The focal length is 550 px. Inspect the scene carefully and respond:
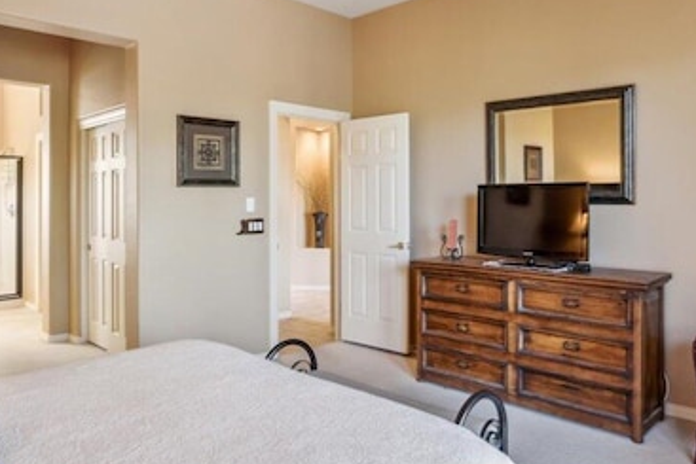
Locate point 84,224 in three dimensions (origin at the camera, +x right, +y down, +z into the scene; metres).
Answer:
(-2.41, -0.08, 5.09)

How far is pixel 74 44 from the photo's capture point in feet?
16.4

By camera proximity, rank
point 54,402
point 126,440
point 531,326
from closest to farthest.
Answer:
point 126,440 < point 54,402 < point 531,326

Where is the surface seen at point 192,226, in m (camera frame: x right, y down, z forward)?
(-1.14, -0.05, 4.10)

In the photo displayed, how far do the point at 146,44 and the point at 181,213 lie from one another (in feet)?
3.94

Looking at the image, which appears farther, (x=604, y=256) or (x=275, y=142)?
(x=275, y=142)

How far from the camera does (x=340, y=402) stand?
189 cm

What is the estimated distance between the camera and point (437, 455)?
151 centimetres

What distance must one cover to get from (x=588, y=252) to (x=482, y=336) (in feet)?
2.87

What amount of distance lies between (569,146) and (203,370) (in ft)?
9.40

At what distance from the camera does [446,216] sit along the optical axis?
4.60 meters

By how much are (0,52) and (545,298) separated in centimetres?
471

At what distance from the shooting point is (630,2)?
348 centimetres

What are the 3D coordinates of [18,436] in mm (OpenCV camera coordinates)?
(-947, 584, 1644)

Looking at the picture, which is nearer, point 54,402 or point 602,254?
point 54,402

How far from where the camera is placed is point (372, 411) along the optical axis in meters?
1.80

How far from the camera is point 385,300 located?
192 inches

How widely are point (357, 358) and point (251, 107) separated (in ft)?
7.41

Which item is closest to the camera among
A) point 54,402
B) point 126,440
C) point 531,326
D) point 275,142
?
point 126,440

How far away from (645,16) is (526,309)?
2016 millimetres

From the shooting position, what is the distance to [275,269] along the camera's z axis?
4666mm

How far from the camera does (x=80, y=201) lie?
5.10 meters
